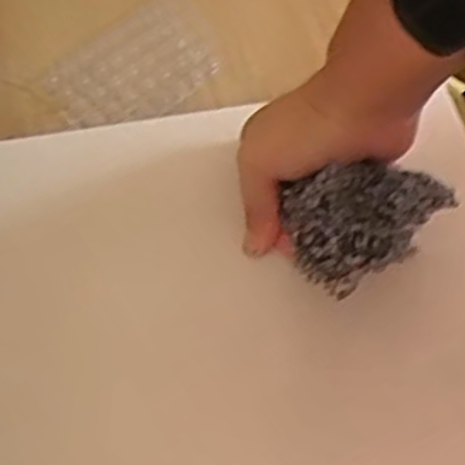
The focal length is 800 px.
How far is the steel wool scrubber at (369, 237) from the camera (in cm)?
38.2
